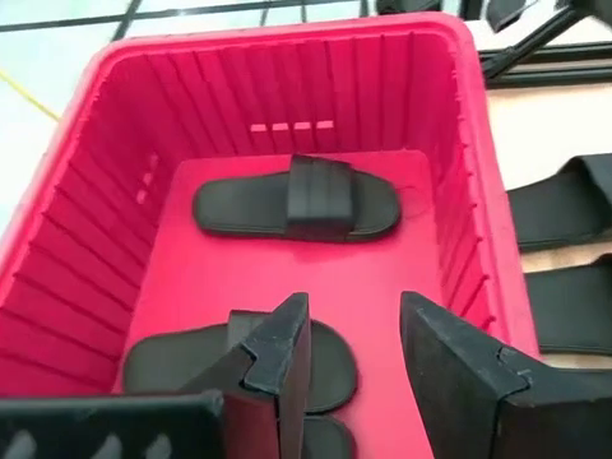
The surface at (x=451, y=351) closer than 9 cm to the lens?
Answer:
Yes.
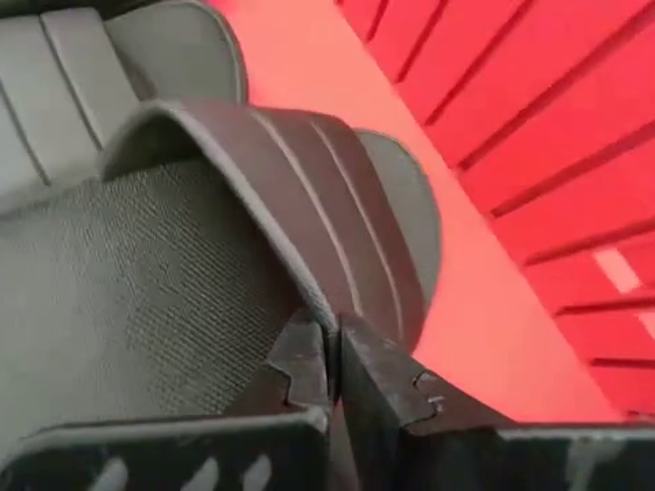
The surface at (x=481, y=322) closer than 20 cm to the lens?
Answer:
No.
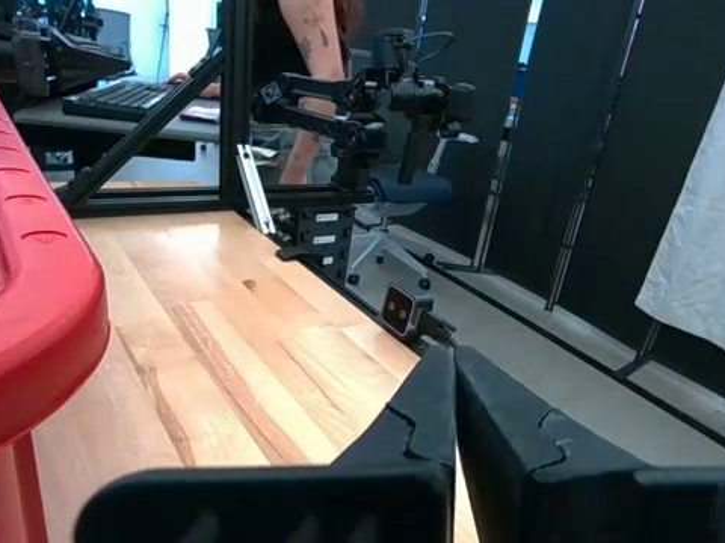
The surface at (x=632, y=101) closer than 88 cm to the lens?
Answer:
No.
